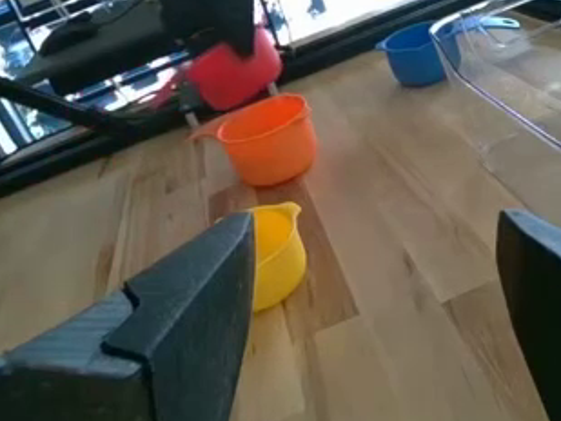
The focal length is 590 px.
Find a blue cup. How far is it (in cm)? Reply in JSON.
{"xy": [414, 60], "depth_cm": 59.7}
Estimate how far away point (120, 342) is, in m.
0.060
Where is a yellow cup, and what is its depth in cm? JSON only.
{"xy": [282, 258], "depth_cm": 36.8}
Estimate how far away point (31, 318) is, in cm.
46.2
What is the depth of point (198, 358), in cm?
7.3
